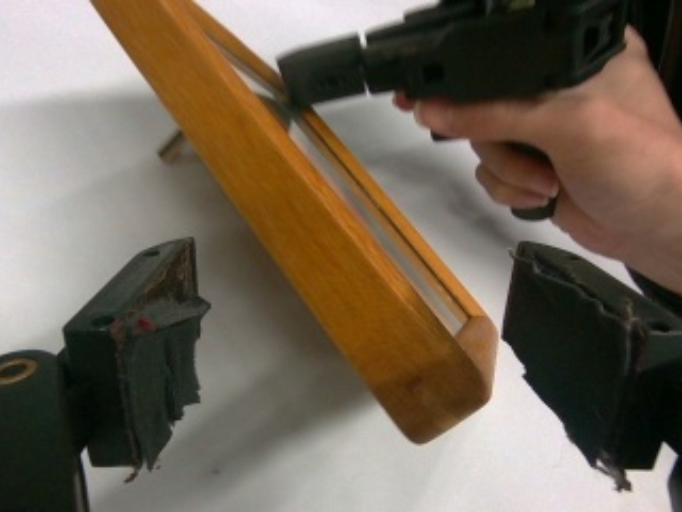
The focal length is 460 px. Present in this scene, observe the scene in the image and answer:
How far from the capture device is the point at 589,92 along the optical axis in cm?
17.9

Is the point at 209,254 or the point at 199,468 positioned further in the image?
the point at 209,254

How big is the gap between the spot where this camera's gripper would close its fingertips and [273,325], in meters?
0.081

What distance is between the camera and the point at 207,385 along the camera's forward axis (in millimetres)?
162

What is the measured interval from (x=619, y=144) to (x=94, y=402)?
193mm

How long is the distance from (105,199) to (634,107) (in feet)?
0.696

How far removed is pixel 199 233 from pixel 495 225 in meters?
0.180

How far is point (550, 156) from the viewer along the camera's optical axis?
19.6cm

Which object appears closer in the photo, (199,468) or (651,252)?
(199,468)

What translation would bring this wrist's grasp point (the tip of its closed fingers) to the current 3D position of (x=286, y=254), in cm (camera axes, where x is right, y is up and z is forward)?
(-1.4, 0.8, -1.2)

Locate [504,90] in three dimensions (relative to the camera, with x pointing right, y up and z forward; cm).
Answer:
(6.1, 6.3, 17.9)

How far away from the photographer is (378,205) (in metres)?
0.207

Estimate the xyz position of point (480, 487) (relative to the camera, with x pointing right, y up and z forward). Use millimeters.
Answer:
(54, -91, 184)

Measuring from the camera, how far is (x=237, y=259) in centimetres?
19.7

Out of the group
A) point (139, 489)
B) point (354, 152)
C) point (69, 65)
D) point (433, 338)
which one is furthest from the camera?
point (354, 152)

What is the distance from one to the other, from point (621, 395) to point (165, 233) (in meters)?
0.167

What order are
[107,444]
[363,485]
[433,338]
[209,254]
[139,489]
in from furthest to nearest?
[209,254]
[363,485]
[139,489]
[433,338]
[107,444]

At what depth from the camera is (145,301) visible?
76 mm

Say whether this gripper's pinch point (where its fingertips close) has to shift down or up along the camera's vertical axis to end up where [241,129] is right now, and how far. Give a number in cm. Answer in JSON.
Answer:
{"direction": "up", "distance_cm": 3.7}

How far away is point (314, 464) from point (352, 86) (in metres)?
0.159

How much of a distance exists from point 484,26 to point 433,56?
2.0 cm

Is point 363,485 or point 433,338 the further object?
point 363,485

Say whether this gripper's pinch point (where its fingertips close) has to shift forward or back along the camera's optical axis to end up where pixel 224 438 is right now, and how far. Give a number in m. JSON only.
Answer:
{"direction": "forward", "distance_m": 0.041}

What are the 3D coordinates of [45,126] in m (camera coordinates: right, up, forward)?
(-0.129, 0.056, 0.193)

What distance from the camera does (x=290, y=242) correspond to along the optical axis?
101 mm

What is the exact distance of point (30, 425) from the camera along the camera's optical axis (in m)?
0.053

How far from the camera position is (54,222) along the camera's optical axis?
17.1cm
